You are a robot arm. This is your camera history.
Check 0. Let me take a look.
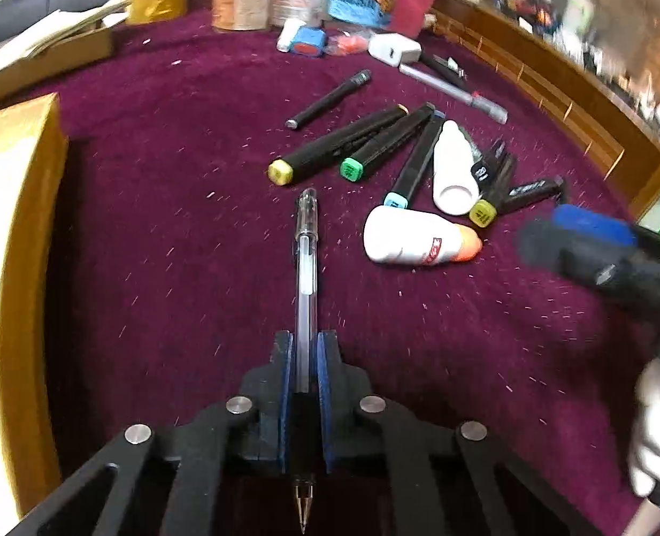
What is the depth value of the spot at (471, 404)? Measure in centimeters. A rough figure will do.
about 14 centimetres

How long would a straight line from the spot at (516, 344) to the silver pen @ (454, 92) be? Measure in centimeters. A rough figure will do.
about 30 centimetres

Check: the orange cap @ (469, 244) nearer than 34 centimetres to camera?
yes

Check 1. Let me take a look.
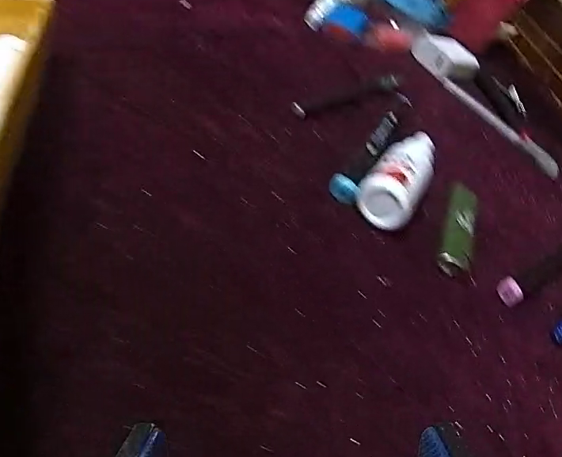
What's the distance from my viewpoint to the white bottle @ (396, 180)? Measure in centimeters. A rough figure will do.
about 26 centimetres

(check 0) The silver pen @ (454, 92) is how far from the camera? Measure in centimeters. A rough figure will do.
about 33 centimetres

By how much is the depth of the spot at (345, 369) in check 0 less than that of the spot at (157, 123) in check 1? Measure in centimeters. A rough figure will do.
18 centimetres

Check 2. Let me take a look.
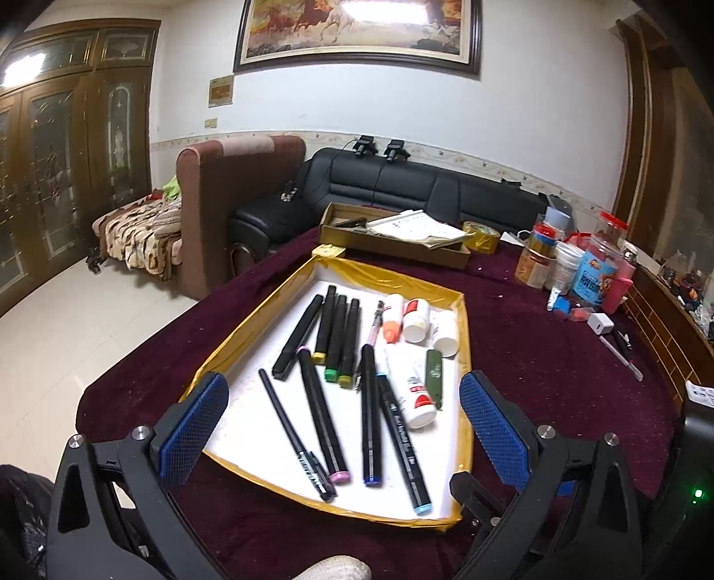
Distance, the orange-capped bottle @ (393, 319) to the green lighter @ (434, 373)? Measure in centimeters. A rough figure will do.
about 9 centimetres

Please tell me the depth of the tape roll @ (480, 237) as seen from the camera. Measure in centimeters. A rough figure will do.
about 62 centimetres

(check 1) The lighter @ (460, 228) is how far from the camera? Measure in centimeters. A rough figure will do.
about 28 centimetres

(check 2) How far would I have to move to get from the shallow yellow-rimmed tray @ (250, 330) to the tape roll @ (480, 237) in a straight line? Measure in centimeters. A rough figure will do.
about 59 centimetres

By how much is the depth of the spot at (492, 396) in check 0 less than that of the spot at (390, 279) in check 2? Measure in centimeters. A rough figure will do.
25 centimetres

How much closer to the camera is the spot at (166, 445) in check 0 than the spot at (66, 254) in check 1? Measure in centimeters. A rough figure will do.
13 centimetres

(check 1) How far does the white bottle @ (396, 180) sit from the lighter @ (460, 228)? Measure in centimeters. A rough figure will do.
about 6 centimetres

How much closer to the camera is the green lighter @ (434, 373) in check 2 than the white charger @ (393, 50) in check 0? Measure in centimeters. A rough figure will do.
6 centimetres

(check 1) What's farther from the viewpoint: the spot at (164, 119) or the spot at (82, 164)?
the spot at (164, 119)

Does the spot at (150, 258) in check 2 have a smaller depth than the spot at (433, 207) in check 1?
no

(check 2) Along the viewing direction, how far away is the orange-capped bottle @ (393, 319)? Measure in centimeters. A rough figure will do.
about 33 centimetres

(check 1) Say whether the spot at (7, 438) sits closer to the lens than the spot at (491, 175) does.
yes

